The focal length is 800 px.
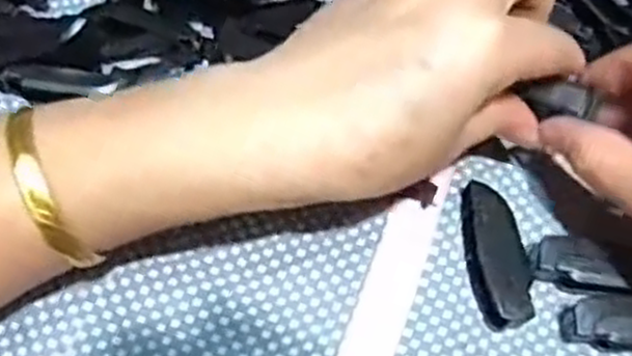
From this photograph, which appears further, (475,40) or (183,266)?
(183,266)

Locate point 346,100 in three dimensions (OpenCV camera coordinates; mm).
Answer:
(9, -24, 242)

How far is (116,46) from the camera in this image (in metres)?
0.329

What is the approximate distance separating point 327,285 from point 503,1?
0.121 m

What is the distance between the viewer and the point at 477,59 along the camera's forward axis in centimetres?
23.8

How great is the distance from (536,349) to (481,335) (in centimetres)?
2.1

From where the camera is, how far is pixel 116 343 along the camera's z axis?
290 mm

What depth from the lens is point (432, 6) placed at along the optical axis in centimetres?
24.7

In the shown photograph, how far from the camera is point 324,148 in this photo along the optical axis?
0.241 metres

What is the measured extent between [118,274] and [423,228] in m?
0.116

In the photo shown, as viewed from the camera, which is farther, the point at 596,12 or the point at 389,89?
the point at 596,12

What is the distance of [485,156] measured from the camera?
1.071 feet

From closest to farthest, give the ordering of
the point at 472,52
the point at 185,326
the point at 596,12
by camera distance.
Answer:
the point at 472,52 < the point at 185,326 < the point at 596,12

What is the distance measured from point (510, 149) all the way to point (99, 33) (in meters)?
0.173

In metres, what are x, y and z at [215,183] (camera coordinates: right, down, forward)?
(-0.030, 0.002, 0.244)

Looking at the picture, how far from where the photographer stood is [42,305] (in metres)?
0.293

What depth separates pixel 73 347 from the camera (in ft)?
0.945

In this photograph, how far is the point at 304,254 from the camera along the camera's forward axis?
30.5cm

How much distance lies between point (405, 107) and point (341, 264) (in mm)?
86

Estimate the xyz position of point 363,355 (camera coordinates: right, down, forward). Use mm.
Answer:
(17, 64, 289)

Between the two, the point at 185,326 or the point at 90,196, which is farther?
the point at 185,326

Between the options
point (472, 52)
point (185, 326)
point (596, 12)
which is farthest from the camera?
point (596, 12)

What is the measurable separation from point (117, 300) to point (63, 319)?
2.0 cm
